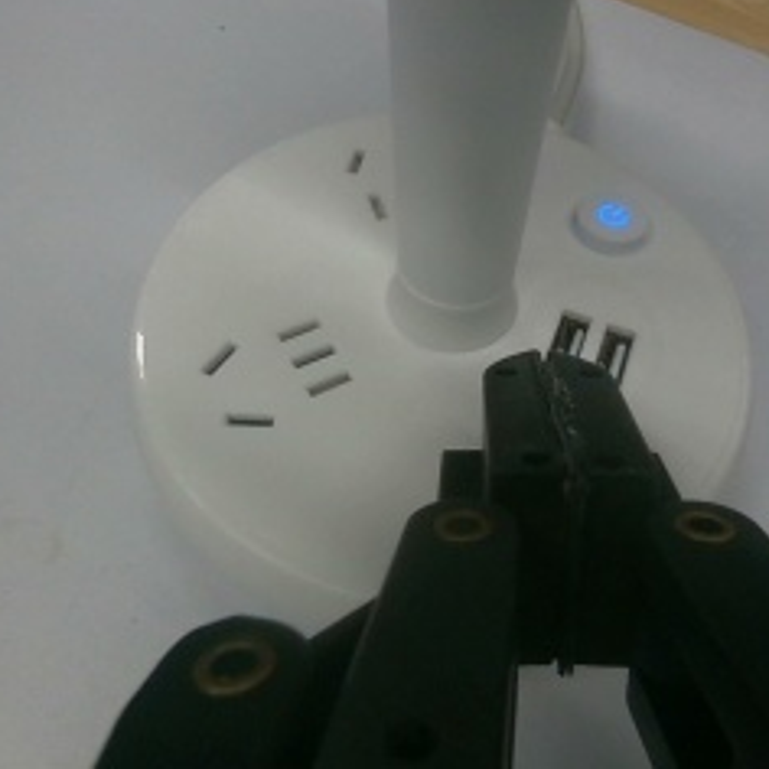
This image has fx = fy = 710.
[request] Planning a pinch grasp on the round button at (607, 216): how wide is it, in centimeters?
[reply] 1.5 centimeters wide.
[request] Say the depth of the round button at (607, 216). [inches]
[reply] I'd say 5.8 inches.
